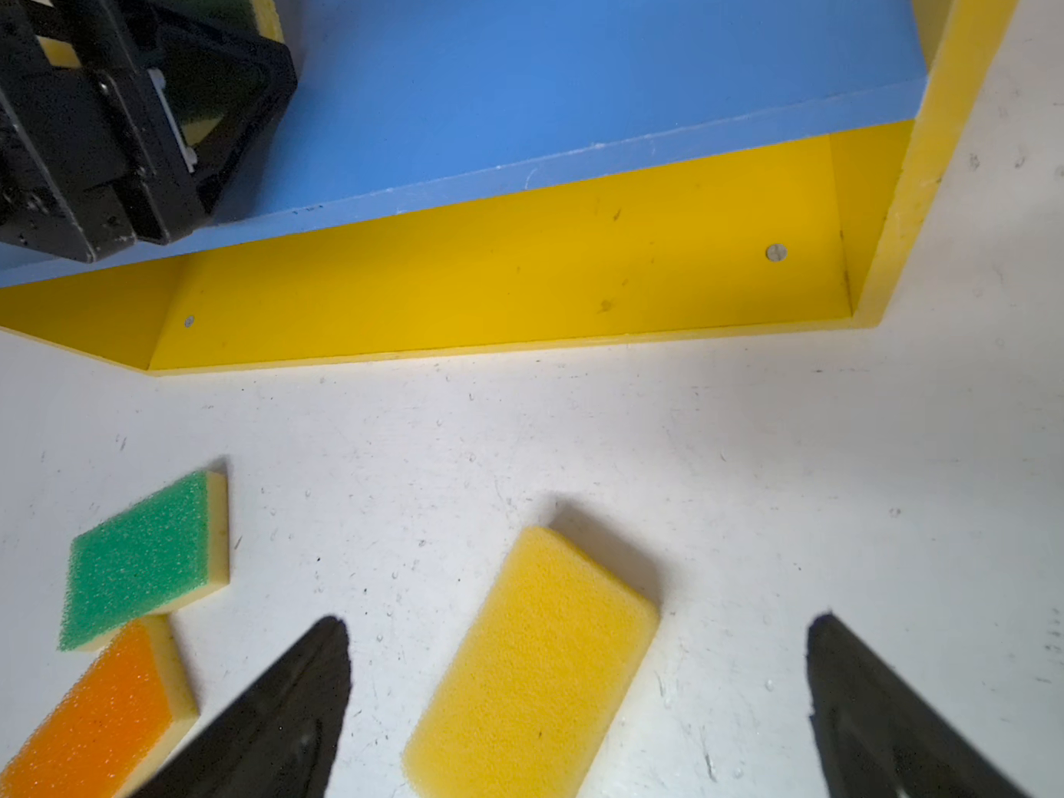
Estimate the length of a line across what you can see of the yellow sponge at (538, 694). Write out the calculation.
Physical size ~ 7.2 cm
Opposite edges: (457, 651), (606, 730)
Size in pixels = sqrt((606 - 457)**2 + (730 - 651)**2) = 169 px
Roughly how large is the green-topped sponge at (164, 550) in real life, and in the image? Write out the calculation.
Physical size ~ 11.7 cm
Opposite edges: (65, 600), (227, 520)
Size in pixels = sqrt((227 - 65)**2 + (600 - 520)**2) = 181 px
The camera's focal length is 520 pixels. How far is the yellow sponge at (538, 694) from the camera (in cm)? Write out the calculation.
Distance from the camera = focal length * physical size / size in pixels = 520 * 7.2 / 169 = 22.2 cm
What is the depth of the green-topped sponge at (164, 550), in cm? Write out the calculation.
Distance from the camera = focal length * physical size / size in pixels = 520 * 11.7 / 181 = 33.6 cm
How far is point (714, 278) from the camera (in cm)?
26.5
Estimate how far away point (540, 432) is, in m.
0.283
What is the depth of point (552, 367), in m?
0.294
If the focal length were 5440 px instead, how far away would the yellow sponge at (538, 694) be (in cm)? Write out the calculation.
Distance from the camera = focal length * physical size / size in pixels = 5440 * 7.2 / 169 = 231.8 cm
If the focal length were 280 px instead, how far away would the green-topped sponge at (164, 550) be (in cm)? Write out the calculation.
Distance from the camera = focal length * physical size / size in pixels = 280 * 11.7 / 181 = 18.1 cm
